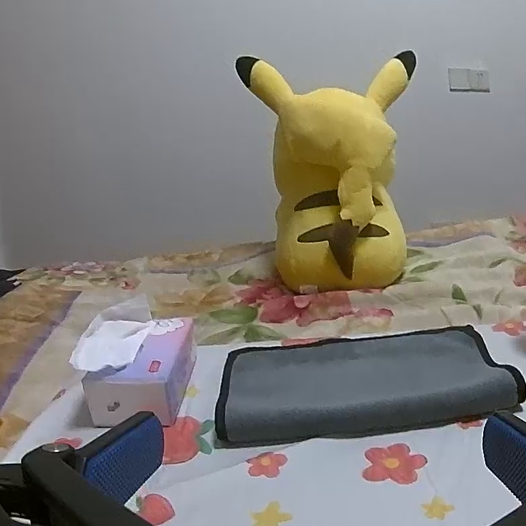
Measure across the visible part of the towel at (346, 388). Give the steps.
True size ≈ 30.4 cm
Edge pixels: (216, 401), (518, 371)
Size in pixels = sqrt((518 - 216)^2 + (401 - 371)^2) = 303 px
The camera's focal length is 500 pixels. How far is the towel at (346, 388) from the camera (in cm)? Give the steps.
Distance from the camera = focal length * true size / size in pixels = 500 * 30.4 / 303 = 50.2 cm
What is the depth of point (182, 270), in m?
1.030
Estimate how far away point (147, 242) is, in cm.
182.8
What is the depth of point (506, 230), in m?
1.131
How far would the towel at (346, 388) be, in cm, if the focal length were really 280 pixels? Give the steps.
Distance from the camera = focal length * true size / size in pixels = 280 * 30.4 / 303 = 28.1 cm
